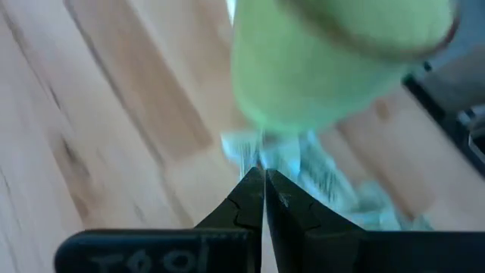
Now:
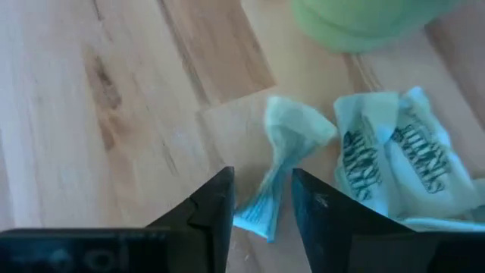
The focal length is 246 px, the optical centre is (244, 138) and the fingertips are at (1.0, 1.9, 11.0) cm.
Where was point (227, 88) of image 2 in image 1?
[179, 150]
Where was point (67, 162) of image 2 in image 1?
[45, 236]
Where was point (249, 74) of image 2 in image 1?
[195, 138]
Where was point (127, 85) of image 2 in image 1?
[94, 161]
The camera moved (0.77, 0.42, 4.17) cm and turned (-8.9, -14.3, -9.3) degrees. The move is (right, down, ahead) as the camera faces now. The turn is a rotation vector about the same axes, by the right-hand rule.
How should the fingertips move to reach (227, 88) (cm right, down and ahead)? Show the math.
In image 1: (179, 150)
Lens distortion: small
Corrected for the turn = (179, 150) rotated by (8.9, 14.3, 9.3) degrees = (244, 106)
Disparity in y = 106 - 88 = 18 px
Pixels from centre = 106 - 138 = -32 px
Depth = (focal length * move down - pixels from centre * move ahead) / disparity = (246 * 0.42 - (-32) * 4.17) / 18 = (103.32 - (-133.44)) / 18 = 236.76 / 18 = 13.2 cm
Right of the camera = (x - centre x) * depth / focal length = (227 - 244) * 13.2 / 246 = -0.9 cm
Down from the camera = (y - centre y) * depth / focal length = (88 - 138) * 13.2 / 246 = -2.7 cm
From the fingertips = (right, down, depth) - fingertips = (-0.9, -2.7, 13.2) - (1.0, 1.9, 11.0) = (-1.9, -4.6, 2.2) cm
Between the fingers? no
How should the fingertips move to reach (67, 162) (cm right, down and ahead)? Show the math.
In image 1: (45, 236)
Lens distortion: small
Corrected for the turn = (45, 236) rotated by (8.9, 14.3, 9.3) degrees = (128, 161)
Disparity in x = 128 - 67 = 61 px
Pixels from centre = 128 - 244 = -116 px
Depth = (focal length * move right - pixels from centre * move ahead) / disparity = (246 * 0.77 - (-116) * 4.17) / 61 = (189.42 - (-483.72)) / 61 = 673.14 / 61 = 11.0 cm
Right of the camera = (x - centre x) * depth / focal length = (67 - 244) * 11.0 / 246 = -7.9 cm
Down from the camera = (y - centre y) * depth / focal length = (162 - 138) * 11.0 / 246 = 1.1 cm
From the fingertips = (right, down, depth) - fingertips = (-7.9, 1.1, 11.0) - (1.0, 1.9, 11.0) = (-8.9, -0.8, 0.0) cm
Between the fingers? no
